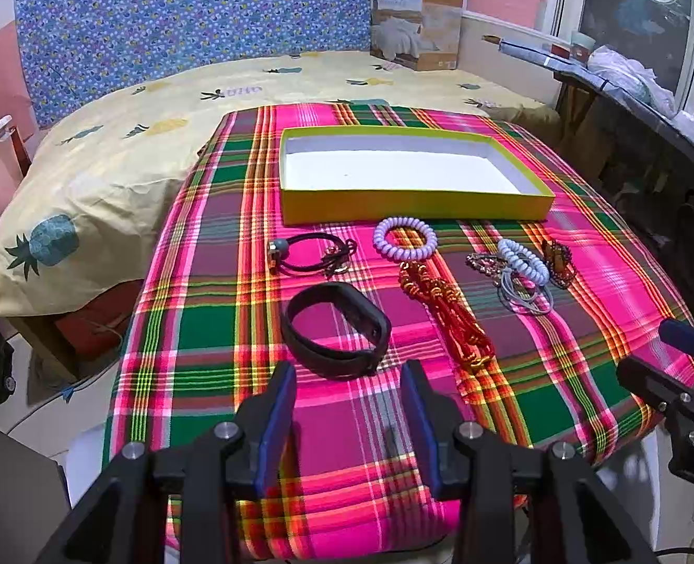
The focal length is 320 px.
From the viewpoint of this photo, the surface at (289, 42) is 1.22m away.
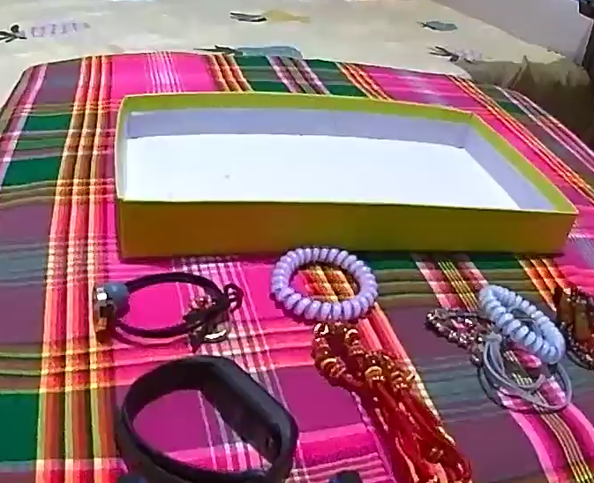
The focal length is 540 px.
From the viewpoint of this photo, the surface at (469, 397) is 0.22m away.
